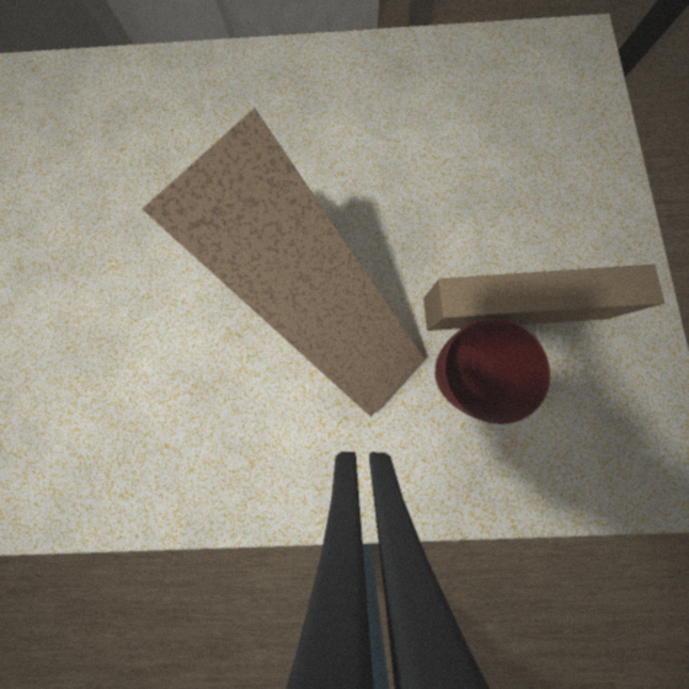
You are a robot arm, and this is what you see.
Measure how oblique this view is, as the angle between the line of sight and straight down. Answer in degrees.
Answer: About 9°.
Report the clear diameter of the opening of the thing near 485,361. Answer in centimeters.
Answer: About 9 cm.
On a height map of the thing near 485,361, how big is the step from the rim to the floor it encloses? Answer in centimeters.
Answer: About 7 cm.
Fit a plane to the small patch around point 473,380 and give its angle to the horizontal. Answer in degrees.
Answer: About 0°.
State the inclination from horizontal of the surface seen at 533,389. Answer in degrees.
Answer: About 85°.
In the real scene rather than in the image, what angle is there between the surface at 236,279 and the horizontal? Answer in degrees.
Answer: About 43°.
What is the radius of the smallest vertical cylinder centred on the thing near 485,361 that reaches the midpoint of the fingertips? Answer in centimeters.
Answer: About 12 cm.
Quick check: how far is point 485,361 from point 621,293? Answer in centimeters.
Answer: About 13 cm.
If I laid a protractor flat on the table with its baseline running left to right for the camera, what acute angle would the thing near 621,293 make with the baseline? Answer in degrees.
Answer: About 3°.
